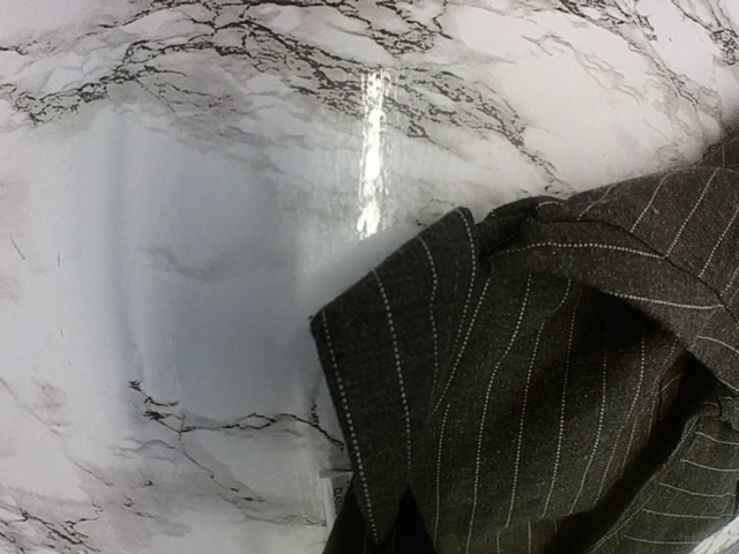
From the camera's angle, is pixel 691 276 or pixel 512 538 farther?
pixel 512 538

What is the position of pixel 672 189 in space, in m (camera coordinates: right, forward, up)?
(0.097, 0.100, 0.031)

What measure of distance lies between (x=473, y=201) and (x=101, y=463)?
14.1cm

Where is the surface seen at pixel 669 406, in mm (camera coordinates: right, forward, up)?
(125, 128, -52)

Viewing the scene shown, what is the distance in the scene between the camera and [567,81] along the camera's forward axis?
10.4 centimetres

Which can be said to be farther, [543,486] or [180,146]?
[543,486]

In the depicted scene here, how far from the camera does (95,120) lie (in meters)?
0.081

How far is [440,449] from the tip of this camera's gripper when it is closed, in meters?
0.021

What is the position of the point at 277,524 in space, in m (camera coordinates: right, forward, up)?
(-0.032, 0.108, -0.078)

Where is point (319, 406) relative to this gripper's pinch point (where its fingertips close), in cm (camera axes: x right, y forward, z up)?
(-1.7, 1.2, 1.9)

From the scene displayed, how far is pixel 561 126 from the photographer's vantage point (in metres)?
0.105

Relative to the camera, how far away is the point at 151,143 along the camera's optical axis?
0.085 metres

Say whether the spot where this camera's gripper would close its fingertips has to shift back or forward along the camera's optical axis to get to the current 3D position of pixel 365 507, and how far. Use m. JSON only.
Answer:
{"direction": "back", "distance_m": 0.025}

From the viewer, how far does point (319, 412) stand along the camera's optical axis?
0.105 meters

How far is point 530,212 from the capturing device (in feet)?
0.332

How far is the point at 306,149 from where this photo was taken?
94mm

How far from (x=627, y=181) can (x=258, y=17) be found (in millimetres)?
121

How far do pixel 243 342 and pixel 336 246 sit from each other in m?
0.035

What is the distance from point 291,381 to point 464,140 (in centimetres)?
8.1

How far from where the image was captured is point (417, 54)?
9.4 centimetres

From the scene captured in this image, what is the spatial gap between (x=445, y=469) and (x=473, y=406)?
0.021 meters

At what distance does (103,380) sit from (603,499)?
189 millimetres

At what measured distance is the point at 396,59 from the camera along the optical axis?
3.69 inches

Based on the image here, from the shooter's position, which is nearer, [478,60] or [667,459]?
[478,60]

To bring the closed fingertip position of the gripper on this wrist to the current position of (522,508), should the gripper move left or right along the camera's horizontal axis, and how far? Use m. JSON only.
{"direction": "right", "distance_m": 0.048}
